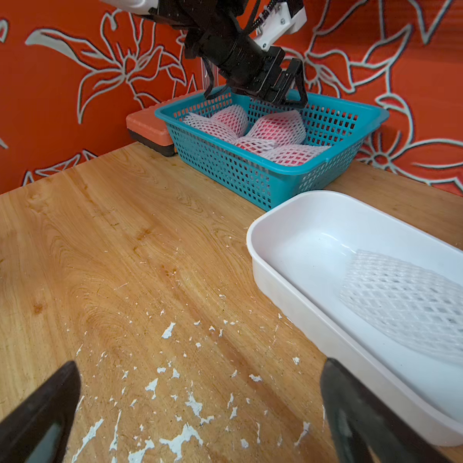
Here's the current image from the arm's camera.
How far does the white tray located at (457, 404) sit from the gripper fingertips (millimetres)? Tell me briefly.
273 mm away.
